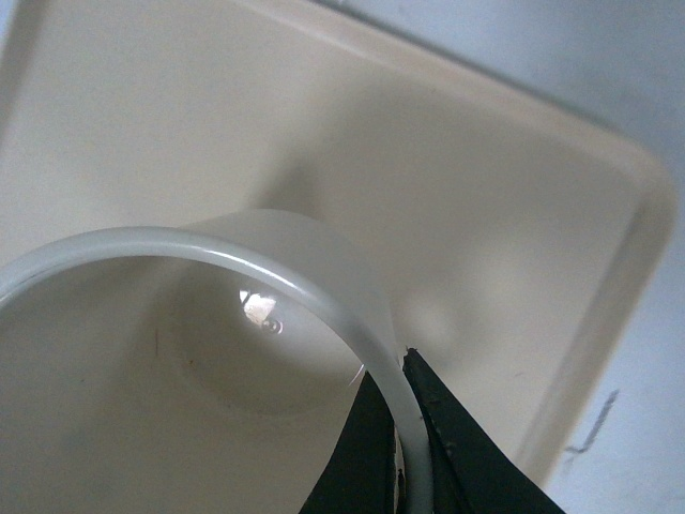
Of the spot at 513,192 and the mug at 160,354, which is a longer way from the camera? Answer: the spot at 513,192
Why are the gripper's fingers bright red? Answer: They aren't red; the gripper's fingers are black.
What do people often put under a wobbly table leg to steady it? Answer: A folded piece of paper
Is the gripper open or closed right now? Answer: Closed on the cup's rim
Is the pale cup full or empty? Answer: It looks empty.
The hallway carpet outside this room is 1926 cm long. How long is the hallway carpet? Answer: 1926 cm
